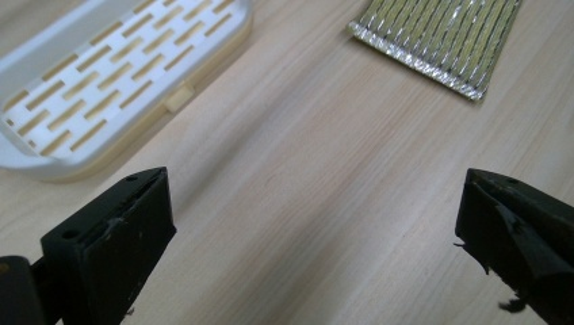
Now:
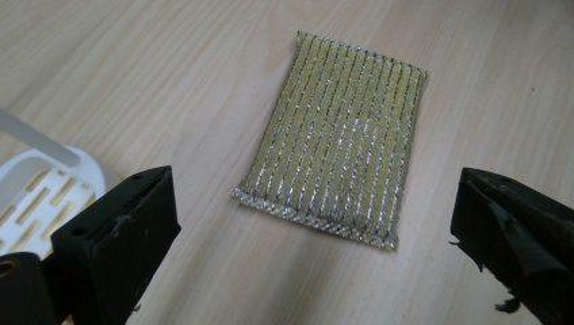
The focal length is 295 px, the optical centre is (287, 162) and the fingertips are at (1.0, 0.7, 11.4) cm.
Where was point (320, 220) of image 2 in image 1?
[419, 60]
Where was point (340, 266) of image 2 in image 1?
[423, 110]
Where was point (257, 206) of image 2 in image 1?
[366, 39]
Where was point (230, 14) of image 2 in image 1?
out of view
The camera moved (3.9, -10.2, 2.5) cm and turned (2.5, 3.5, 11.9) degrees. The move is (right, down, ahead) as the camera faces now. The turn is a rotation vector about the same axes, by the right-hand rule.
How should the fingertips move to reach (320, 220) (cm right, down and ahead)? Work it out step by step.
Same point in image 1: (419, 60)
Lens distortion: small
Without the rotation = (419, 60) rotated by (-2.5, -3.5, -11.9) degrees = (375, 54)
Disparity in y = 54 - 220 = -166 px
Pixels from centre = 54 - 162 = -108 px
Depth = (focal length * move down - pixels from centre * move ahead) / disparity = (295 * (-10.2) - (-108) * 2.5) / (-166) = (-3009 - (-270)) / (-166) = -2739 / (-166) = 16.5 cm
Right of the camera = (x - centre x) * depth / focal length = (320 - 287) * 16.5 / 295 = 1.8 cm
Down from the camera = (y - centre y) * depth / focal length = (220 - 162) * 16.5 / 295 = 3.2 cm
Offset = (right, down, depth) - fingertips = (1.8, 3.2, 16.5) - (1.0, 0.7, 11.4) = (0.8, 2.5, 5.1) cm
Between the fingers? no
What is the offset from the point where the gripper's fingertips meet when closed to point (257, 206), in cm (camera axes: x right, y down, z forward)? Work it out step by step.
Same point in image 1: (366, 39)
Lens distortion: small
Without the rotation = (366, 39) rotated by (-2.5, -3.5, -11.9) degrees = (321, 44)
Disparity in y = 44 - 206 = -162 px
Pixels from centre = 44 - 162 = -118 px
Depth = (focal length * move down - pixels from centre * move ahead) / disparity = (295 * (-10.2) - (-118) * 2.5) / (-162) = (-3009 - (-295)) / (-162) = -2714 / (-162) = 16.8 cm
Right of the camera = (x - centre x) * depth / focal length = (257 - 287) * 16.8 / 295 = -1.7 cm
Down from the camera = (y - centre y) * depth / focal length = (206 - 162) * 16.8 / 295 = 2.5 cm
Offset = (right, down, depth) - fingertips = (-1.7, 2.5, 16.8) - (1.0, 0.7, 11.4) = (-2.7, 1.8, 5.4) cm
Between the fingers? no
